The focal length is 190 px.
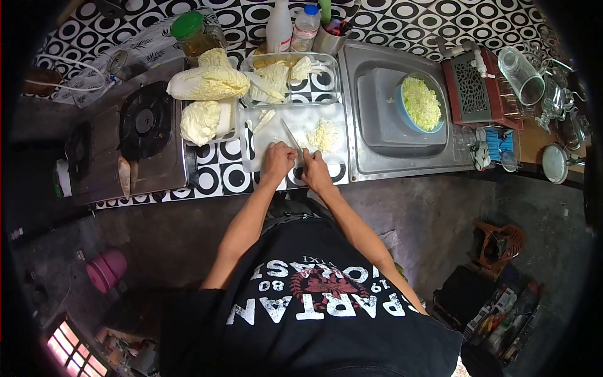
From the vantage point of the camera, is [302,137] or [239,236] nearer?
[239,236]

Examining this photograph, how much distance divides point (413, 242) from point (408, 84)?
1.602m

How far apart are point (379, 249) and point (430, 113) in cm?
47.8

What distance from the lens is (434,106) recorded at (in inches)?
19.77

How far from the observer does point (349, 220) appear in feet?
1.428

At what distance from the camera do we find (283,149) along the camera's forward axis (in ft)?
1.674

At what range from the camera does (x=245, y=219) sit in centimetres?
37.8

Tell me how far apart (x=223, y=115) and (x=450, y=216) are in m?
2.243

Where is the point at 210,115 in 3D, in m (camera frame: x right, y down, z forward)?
(-0.219, -0.175, 0.400)

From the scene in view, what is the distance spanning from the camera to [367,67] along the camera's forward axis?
0.596 metres

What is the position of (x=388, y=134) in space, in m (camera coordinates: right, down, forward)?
(0.284, -0.181, 0.575)

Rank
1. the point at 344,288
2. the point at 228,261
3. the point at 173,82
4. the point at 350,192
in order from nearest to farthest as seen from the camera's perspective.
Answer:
the point at 344,288, the point at 228,261, the point at 173,82, the point at 350,192

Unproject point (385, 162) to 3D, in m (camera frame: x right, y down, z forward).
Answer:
(0.285, -0.092, 0.621)

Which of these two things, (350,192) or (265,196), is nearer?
(265,196)

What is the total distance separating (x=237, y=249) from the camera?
0.336 metres

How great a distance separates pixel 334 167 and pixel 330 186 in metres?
0.128

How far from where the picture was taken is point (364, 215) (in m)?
1.519

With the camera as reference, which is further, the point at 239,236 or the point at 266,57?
the point at 266,57

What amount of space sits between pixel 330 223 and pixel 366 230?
0.324ft

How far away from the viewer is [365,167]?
61.6 cm

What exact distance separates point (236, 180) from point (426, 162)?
27.16 inches

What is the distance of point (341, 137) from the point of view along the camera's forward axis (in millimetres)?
587

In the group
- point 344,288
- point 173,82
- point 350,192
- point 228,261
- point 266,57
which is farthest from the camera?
point 350,192
